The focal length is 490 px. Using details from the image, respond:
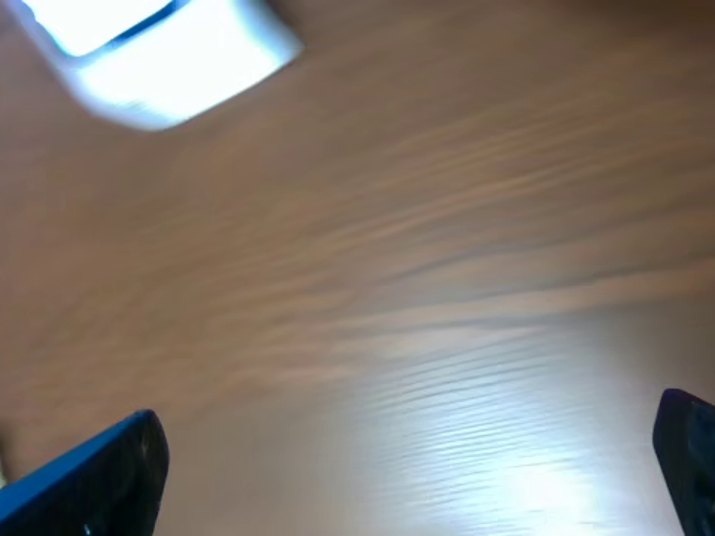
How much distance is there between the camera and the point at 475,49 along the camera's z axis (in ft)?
0.84

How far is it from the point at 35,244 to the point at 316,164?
0.738 feet

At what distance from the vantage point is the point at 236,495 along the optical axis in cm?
35.6

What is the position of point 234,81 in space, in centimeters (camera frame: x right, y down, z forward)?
(-6.7, -10.3, 27.2)

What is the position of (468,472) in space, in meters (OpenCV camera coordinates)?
(0.070, 0.129, 0.300)

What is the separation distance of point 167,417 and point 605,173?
1.091ft

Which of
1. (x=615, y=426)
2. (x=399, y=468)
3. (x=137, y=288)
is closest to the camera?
(x=615, y=426)

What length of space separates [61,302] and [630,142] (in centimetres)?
39.1

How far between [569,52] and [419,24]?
3.22 inches

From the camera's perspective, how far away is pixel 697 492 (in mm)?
79

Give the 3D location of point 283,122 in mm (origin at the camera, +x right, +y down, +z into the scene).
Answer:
(-44, -88, 295)

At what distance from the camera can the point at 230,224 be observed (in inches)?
12.52

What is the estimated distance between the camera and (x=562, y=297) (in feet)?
0.87

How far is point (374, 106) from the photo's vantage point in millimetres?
277

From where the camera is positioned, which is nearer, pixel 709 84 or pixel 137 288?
pixel 709 84

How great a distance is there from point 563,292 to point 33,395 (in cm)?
39.8

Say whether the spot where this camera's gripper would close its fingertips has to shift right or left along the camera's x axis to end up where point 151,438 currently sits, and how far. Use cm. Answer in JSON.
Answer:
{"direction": "left", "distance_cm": 4.6}

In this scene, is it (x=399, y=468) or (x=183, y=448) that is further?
(x=183, y=448)

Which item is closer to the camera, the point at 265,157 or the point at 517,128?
the point at 517,128

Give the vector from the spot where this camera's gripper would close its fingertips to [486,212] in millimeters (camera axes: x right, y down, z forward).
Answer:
(65, -66, 174)

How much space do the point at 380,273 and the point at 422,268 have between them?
2.6 cm

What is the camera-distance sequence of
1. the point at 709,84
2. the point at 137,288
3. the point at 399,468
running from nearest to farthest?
the point at 709,84, the point at 399,468, the point at 137,288

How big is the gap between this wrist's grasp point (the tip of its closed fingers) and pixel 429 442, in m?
0.23

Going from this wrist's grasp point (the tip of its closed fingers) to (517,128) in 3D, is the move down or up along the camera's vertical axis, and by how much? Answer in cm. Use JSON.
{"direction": "up", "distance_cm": 11.0}

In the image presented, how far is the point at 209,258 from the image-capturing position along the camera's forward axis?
327 mm

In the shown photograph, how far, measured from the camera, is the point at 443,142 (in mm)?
269

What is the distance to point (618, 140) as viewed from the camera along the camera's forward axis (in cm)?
24.2
